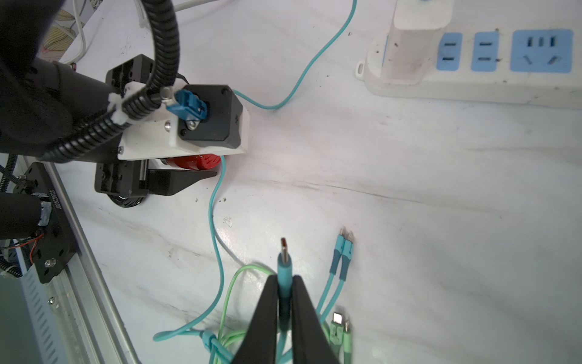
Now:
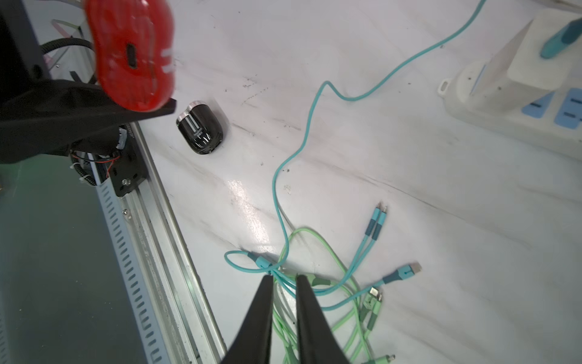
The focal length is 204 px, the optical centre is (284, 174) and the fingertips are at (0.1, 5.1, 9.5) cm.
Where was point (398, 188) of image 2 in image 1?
[343, 187]
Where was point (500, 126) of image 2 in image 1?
[423, 90]
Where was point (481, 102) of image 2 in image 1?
[390, 67]
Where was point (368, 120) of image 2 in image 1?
[296, 123]
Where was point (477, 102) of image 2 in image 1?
[387, 69]
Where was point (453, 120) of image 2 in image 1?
[380, 99]
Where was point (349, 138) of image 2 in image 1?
[280, 147]
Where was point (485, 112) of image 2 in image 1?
[401, 79]
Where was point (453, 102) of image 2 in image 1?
[372, 80]
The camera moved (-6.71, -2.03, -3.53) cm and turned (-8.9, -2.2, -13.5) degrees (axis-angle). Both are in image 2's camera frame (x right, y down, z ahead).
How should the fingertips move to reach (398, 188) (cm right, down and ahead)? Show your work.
Same point in image 1: (343, 187)
Lens distortion: small
Corrected for the turn = (343, 187) rotated by (8.9, 2.2, 13.5) degrees = (350, 170)
Shift in x = 350 - 398 = -48 px
Pixels from centre = 350 - 284 = 66 px
Depth = (focal length * move right - pixels from centre * move ahead) / shift = (204 * (-6.71) - 66 * (-3.53)) / (-48) = (-1368.84 - (-232.98)) / (-48) = -1135.86 / (-48) = 23.7 cm
Right of the camera = (x - centre x) * depth / focal length = (398 - 284) * 23.7 / 204 = 13.2 cm
Down from the camera = (y - centre y) * depth / focal length = (188 - 174) * 23.7 / 204 = 1.6 cm
Offset = (right, down, depth) - fingertips = (13.2, 1.6, 23.7) - (0.1, 5.1, 9.5) = (13.1, -3.5, 14.2) cm
Between the fingers? no
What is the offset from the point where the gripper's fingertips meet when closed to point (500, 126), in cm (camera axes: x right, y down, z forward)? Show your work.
Same point in image 1: (423, 90)
Lens distortion: small, but non-square pixels can throw off triangulation
Depth by eye ≈ 19.8 cm
Right of the camera ≈ 21.1 cm
Down from the camera ≈ -4.4 cm
Offset = (right, down, depth) - fingertips = (21.1, -4.4, 19.8) - (0.1, 5.1, 9.5) = (21.0, -9.5, 10.3) cm
Between the fingers? no
